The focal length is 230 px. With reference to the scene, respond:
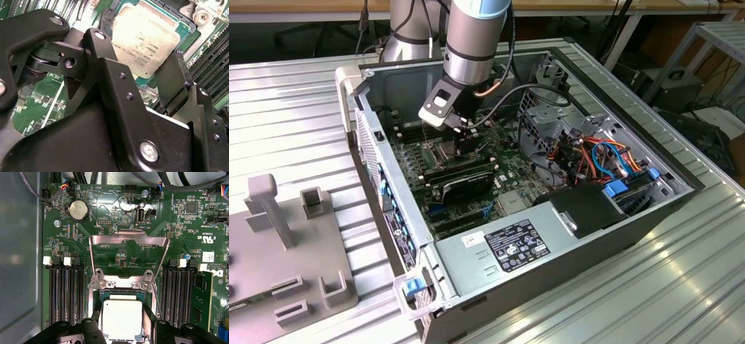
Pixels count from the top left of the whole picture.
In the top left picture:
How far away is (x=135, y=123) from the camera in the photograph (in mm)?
72

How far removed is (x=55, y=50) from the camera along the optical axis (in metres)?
0.104

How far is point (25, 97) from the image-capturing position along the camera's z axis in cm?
18.4

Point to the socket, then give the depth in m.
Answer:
(163,1), 0.133 m

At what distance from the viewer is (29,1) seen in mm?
135

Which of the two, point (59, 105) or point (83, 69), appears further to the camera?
point (59, 105)

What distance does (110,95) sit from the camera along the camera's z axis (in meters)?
0.080

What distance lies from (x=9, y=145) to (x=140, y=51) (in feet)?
0.335

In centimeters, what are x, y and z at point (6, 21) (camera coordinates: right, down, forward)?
(-4.1, -2.5, 8.9)

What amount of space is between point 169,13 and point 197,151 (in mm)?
85

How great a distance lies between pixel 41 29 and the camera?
0.097m

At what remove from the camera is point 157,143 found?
0.071 m

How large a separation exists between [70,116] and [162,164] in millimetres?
32

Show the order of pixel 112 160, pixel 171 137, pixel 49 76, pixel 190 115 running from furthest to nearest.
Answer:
pixel 49 76
pixel 190 115
pixel 171 137
pixel 112 160

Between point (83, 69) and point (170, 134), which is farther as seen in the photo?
point (83, 69)

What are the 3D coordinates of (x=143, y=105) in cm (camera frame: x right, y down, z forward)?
(1.0, 0.7, 8.3)

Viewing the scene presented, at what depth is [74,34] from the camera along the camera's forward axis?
4.66 inches
